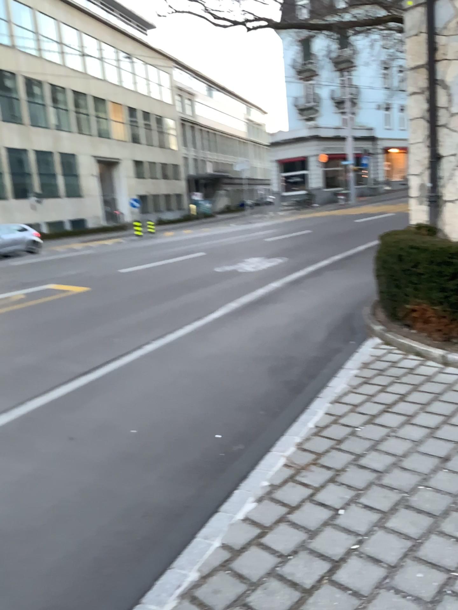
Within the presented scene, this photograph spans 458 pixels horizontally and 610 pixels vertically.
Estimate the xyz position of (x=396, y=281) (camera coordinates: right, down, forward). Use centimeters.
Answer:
(153, -16, 465)

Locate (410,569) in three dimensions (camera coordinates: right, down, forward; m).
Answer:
(0.71, 1.06, 1.99)

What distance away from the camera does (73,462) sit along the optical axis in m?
3.26

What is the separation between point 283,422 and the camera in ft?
11.3

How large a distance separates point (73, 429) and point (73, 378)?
128 cm

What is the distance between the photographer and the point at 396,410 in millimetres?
3357

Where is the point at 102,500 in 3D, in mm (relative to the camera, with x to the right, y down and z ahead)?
(-680, 1098, 2770)

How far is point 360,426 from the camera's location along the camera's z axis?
3.22 metres

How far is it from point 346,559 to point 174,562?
734 millimetres

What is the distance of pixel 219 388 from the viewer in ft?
13.7

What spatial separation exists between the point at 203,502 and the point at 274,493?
0.37 metres

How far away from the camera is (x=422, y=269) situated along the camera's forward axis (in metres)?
4.42

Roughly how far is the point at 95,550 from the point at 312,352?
282 cm

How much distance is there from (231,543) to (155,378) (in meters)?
2.48

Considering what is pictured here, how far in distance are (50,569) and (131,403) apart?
75.1 inches

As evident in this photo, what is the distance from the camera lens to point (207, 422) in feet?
11.8

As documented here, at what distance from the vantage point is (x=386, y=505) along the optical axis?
2396 millimetres

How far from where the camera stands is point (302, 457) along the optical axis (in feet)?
9.68
